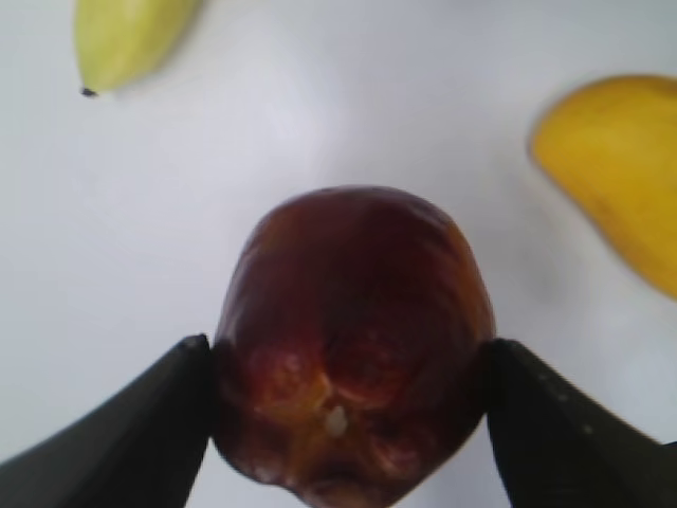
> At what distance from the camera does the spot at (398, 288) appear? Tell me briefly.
Depth: 10.2 cm.
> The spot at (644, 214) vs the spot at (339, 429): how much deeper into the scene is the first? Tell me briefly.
Around 8.0 cm, I think.
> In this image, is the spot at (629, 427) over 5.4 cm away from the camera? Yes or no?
yes
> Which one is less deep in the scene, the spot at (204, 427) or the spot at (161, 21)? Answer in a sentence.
The spot at (204, 427) is nearer the lens.
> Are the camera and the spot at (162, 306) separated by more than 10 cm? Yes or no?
yes
